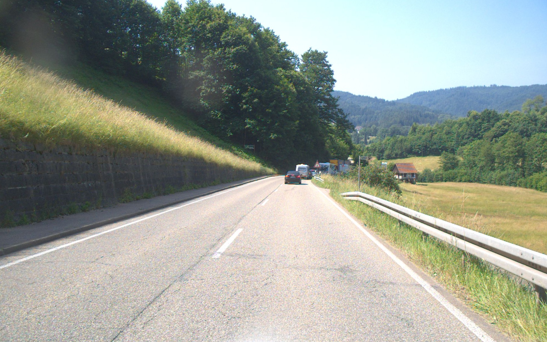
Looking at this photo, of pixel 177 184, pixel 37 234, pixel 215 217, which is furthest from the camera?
pixel 177 184

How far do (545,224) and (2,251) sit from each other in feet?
228

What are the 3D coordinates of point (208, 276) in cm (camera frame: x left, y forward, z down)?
(93, 675, 145)

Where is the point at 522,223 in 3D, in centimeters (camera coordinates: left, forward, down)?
(-3461, 6479, 692)

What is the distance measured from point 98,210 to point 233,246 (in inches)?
320

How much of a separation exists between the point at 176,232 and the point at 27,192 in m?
4.06

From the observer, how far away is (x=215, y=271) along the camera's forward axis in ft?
23.4

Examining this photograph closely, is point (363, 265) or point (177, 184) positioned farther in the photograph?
point (177, 184)

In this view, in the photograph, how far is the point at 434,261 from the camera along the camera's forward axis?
7.51 m

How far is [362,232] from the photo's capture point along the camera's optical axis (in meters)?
11.7

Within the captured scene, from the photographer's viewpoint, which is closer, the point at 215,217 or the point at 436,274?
the point at 436,274

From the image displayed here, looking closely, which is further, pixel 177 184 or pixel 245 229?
pixel 177 184

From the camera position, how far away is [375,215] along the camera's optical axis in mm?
12557

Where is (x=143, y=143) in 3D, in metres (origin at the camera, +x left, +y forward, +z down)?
(5.98, 21.66, -1.20)

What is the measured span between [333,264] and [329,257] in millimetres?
715

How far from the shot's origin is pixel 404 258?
331 inches

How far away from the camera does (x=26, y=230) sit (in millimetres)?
10798

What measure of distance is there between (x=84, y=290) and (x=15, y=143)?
286 inches

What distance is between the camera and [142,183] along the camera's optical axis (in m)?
20.9

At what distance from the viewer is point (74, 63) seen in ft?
256

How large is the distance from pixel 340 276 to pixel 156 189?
1713cm

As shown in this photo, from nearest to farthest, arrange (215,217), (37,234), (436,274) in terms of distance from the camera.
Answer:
(436,274) → (37,234) → (215,217)

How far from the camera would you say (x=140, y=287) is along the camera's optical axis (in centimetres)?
621
